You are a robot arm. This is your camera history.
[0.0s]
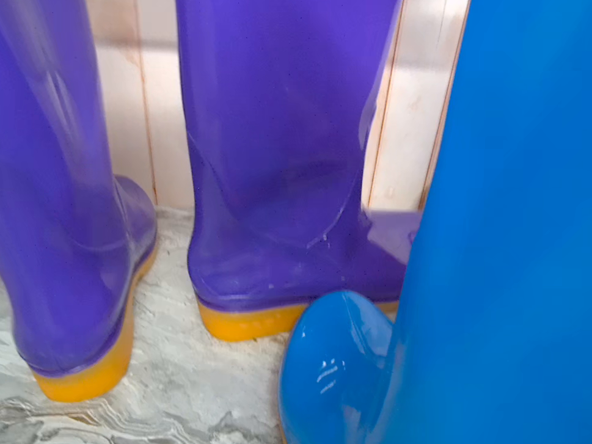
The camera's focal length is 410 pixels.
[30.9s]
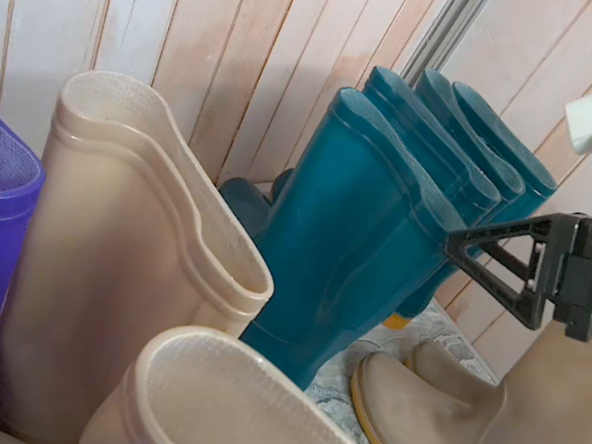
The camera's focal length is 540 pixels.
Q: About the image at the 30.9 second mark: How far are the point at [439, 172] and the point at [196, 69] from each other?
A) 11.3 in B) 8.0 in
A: A
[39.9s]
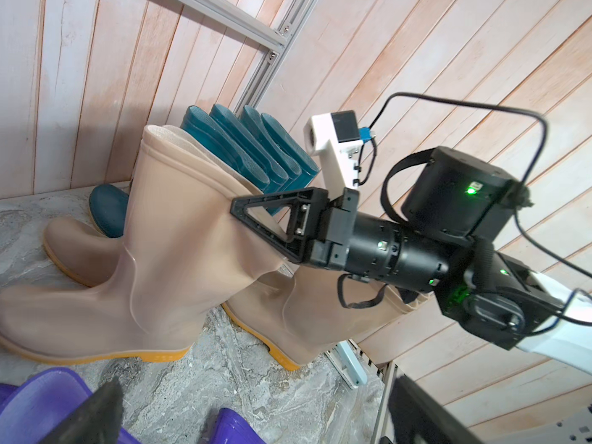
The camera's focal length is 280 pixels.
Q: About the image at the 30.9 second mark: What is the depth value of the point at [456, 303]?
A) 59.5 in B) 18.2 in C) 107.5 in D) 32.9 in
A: D
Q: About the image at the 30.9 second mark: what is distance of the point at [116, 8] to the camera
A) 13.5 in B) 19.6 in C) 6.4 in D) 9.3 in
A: B
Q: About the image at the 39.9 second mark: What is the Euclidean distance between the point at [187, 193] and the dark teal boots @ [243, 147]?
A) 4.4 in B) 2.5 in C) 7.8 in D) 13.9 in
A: C
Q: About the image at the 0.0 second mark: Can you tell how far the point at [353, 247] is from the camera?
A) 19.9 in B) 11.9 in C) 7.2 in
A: B
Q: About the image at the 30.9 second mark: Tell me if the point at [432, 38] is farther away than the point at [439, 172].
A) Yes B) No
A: A
